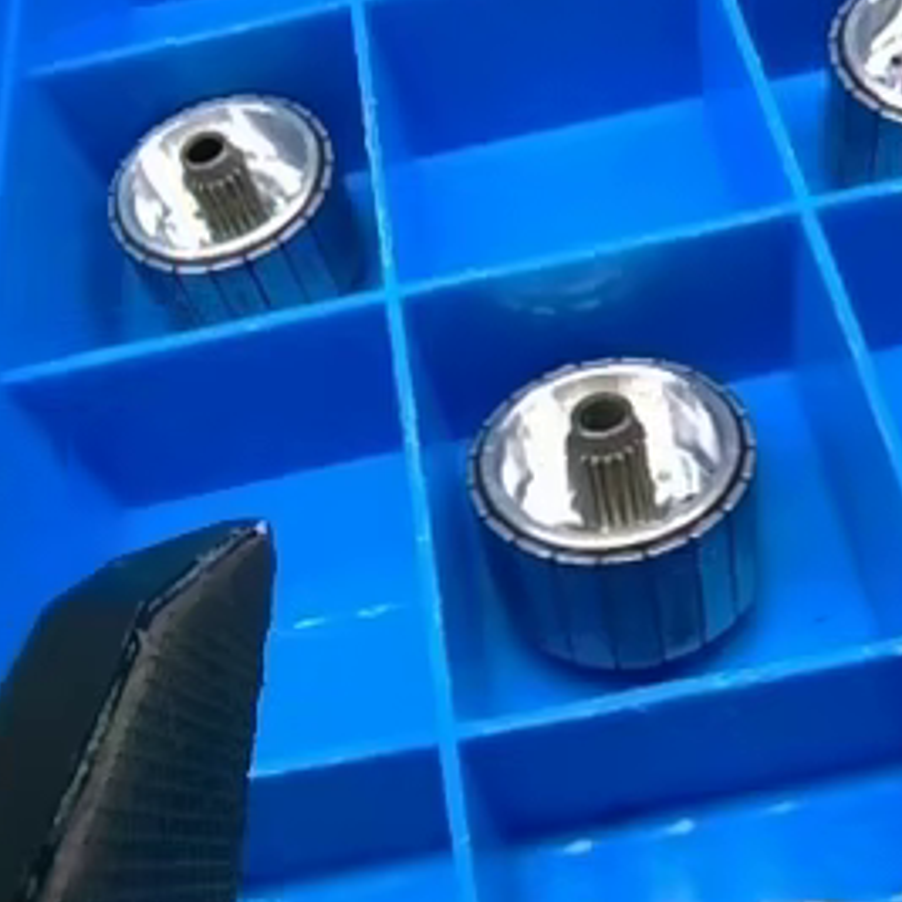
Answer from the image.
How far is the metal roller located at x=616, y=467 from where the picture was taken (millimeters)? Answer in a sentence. From where the picture was taken, the metal roller located at x=616, y=467 is about 155 mm away.
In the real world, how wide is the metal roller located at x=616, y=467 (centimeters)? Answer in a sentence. The width of the metal roller located at x=616, y=467 is 3.2 cm.
